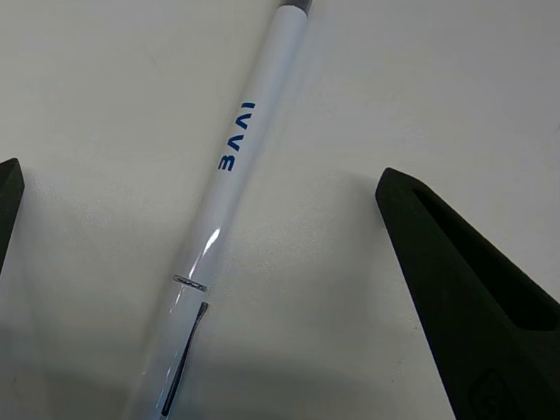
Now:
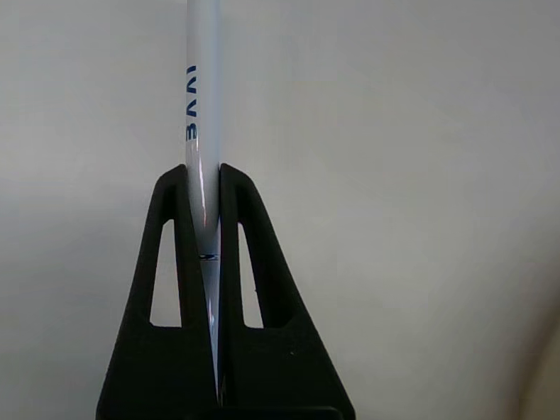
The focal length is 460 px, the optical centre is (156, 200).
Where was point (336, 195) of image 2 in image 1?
hidden
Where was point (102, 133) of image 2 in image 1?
[120, 146]
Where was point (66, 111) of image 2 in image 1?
[76, 119]
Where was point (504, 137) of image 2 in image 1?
out of view
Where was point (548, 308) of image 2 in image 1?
out of view
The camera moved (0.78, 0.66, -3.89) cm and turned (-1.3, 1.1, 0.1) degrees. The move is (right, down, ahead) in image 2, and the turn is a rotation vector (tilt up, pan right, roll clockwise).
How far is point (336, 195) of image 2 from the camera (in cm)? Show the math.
In image 1: hidden, so can't triangulate
Estimated depth ~ 20.3 cm
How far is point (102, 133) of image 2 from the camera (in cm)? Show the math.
In image 1: (120, 146)
Lens distortion: small
Without the rotation = (120, 146) rotated by (1.3, -1.1, -0.1) degrees = (111, 135)
Parallax in x = 111 - 102 = 9 px, too small to triangulate
Estimated depth ~ 20.3 cm
